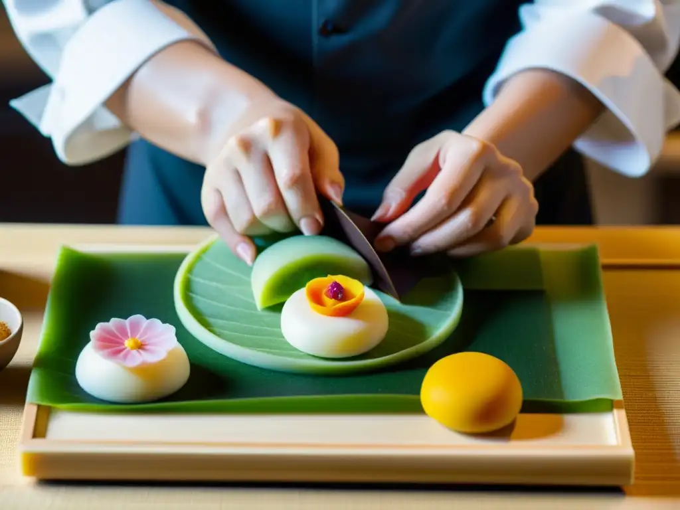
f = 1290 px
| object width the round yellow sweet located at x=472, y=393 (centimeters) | 5.4 |
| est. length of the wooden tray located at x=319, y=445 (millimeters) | 326 |
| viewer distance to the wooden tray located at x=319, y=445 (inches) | 27.3 |
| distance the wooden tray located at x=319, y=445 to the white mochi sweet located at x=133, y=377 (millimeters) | 110 |
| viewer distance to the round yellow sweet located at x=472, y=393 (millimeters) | 693 |
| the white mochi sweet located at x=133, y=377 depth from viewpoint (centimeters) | 70.9 |
